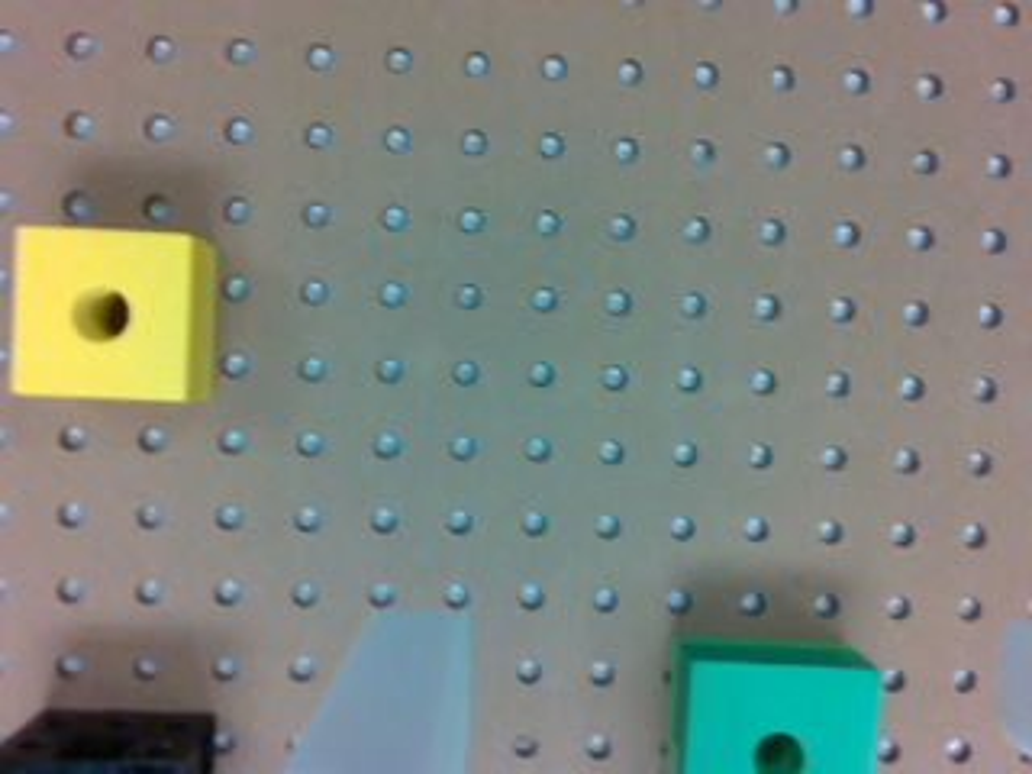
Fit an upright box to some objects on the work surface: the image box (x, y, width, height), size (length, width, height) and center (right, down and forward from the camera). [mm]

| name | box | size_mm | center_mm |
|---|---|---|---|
| yellow block | [13, 226, 203, 174] | [53, 49, 31] | [-121, -22, 309] |

